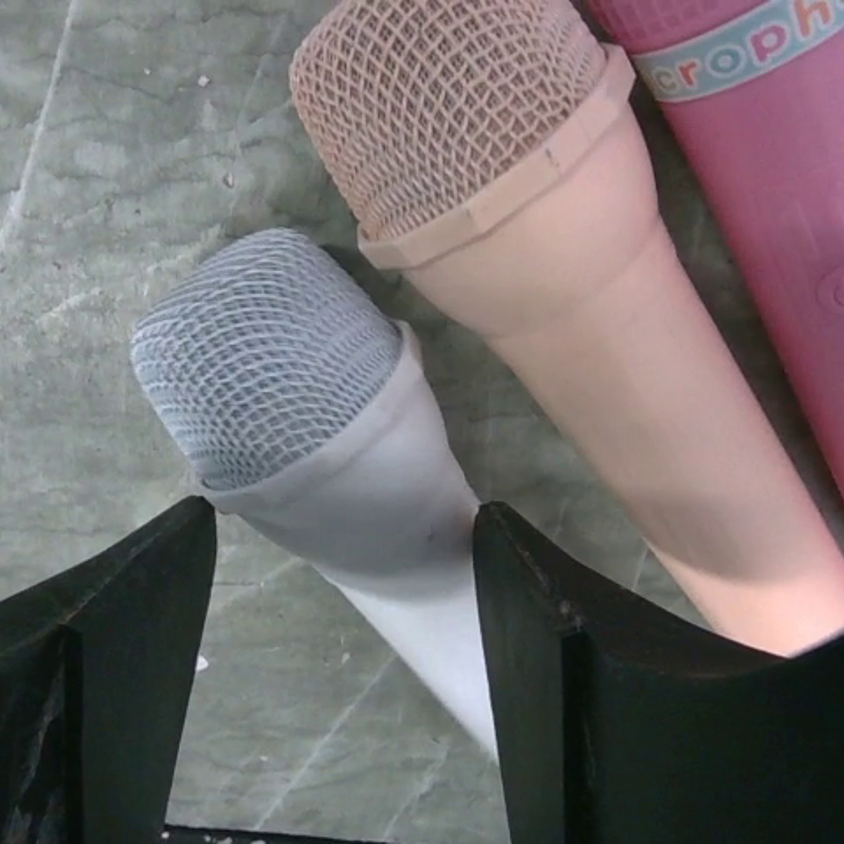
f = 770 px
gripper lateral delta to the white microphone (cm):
1.0 to the left
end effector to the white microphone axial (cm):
0.5
